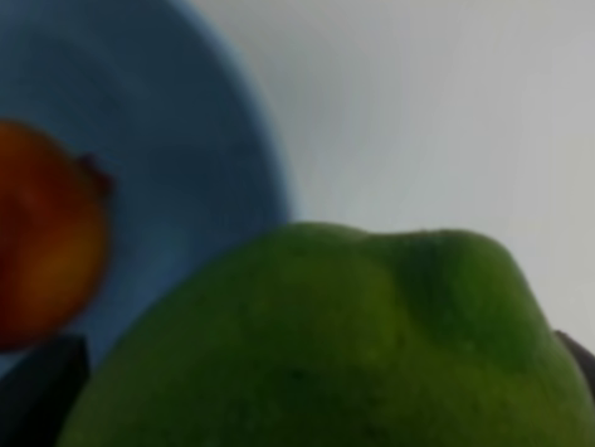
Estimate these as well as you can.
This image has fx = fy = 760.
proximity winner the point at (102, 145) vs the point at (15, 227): The point at (15, 227).
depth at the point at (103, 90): 26.0 centimetres.
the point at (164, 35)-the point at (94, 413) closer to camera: The point at (94, 413).
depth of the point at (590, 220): 27.4 centimetres.
